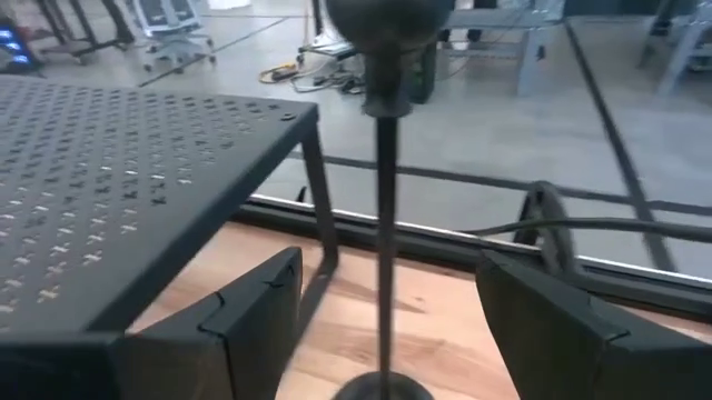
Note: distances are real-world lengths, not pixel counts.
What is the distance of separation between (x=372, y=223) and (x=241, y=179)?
0.558 feet

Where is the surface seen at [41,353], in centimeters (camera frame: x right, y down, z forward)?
(-3.1, 1.5, 3.5)

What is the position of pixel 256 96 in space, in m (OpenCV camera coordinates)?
(-0.802, -0.859, 2.910)

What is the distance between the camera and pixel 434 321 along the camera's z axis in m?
0.253

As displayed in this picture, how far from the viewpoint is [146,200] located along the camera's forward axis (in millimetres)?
146

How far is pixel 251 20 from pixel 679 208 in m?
4.923

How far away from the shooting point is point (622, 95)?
8.448 feet

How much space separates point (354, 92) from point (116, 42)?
290.7 centimetres

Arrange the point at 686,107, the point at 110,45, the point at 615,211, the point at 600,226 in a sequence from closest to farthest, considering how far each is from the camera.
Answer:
the point at 600,226, the point at 615,211, the point at 686,107, the point at 110,45

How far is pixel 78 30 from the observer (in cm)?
387.3

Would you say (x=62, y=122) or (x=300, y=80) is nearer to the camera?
(x=62, y=122)

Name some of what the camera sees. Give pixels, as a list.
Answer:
- thin black candle holder stem (385, 239)

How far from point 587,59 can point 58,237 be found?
3967 mm

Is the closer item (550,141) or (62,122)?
(62,122)

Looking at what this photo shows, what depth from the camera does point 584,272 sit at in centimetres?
25.5

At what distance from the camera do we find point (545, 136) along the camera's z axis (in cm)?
215.1

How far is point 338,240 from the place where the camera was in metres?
0.317

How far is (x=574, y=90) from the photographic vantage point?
2655 mm
